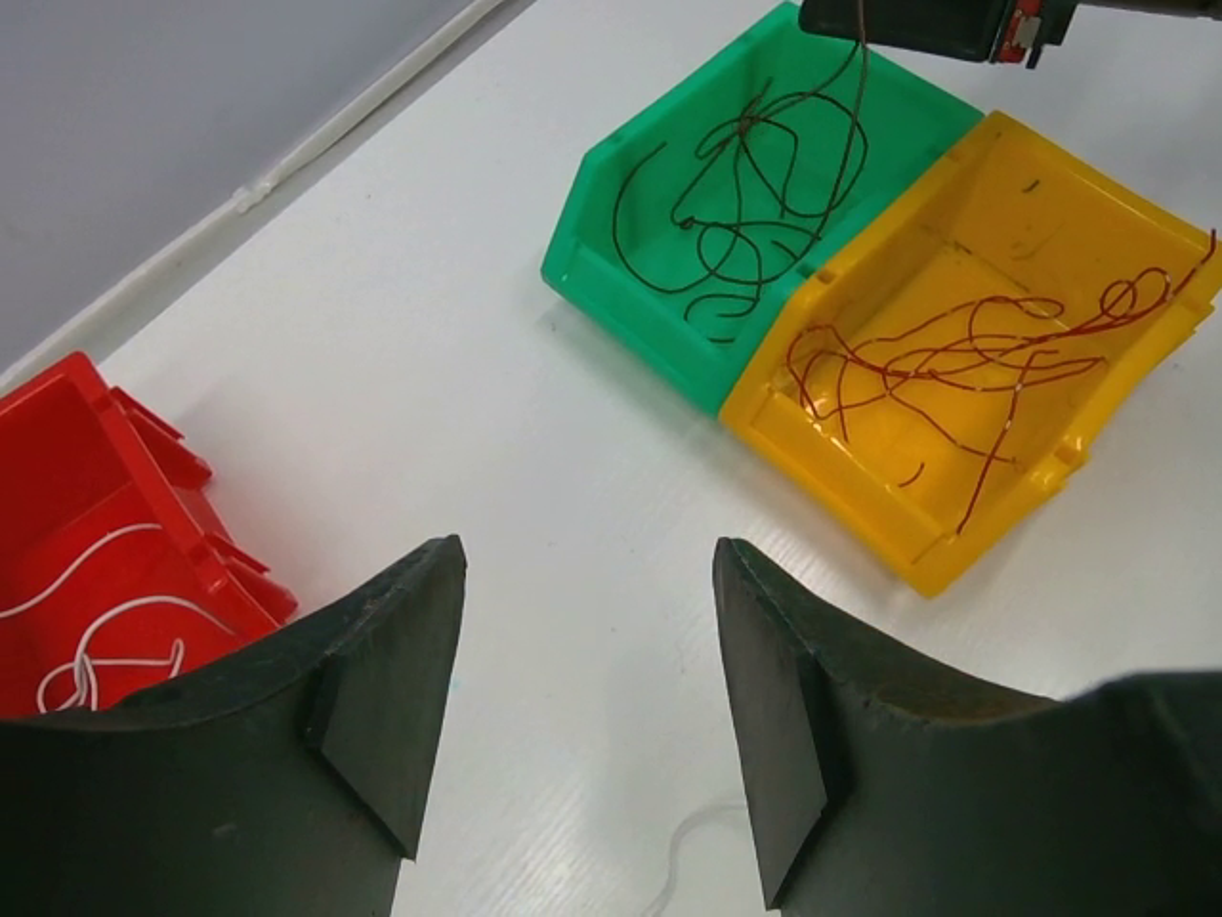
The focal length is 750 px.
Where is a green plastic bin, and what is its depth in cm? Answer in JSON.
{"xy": [701, 344], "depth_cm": 33.6}
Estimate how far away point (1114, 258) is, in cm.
32.5
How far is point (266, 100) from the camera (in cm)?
45.7
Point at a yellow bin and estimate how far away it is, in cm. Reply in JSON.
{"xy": [1007, 218], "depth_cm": 35.3}
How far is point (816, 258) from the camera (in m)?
0.31
